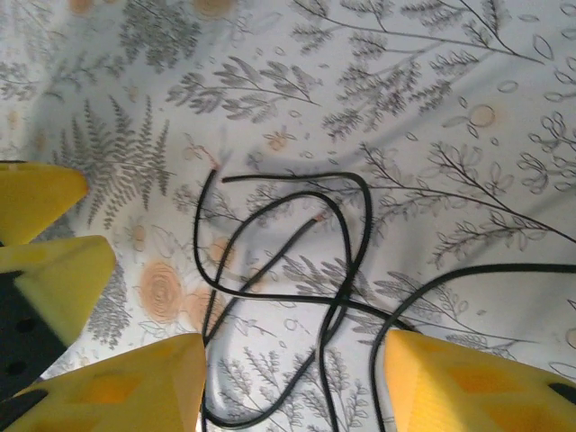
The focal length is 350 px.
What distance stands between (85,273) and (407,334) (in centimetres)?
11.8

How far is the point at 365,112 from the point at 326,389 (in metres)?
0.13

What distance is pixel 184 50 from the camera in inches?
8.76

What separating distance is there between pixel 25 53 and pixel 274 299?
0.34 m

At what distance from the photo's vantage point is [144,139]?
0.781 feet

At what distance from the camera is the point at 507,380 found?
0.07 m

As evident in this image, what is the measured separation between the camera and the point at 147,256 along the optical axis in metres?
0.23

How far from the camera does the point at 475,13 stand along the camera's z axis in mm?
143

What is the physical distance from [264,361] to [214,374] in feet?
0.12

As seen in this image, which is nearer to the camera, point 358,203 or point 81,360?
point 358,203

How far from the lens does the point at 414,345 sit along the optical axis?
0.262 ft

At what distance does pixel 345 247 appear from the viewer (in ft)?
0.55

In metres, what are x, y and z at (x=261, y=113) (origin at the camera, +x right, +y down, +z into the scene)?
(-0.016, -0.056, 0.192)

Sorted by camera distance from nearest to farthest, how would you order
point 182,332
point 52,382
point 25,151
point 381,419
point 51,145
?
point 52,382, point 381,419, point 182,332, point 51,145, point 25,151

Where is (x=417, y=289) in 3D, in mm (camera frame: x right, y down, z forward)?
(54, 32, 150)

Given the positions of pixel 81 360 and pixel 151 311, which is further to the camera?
pixel 81 360

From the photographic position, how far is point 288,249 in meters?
0.18

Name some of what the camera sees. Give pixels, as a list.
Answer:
- black cables (196,239)
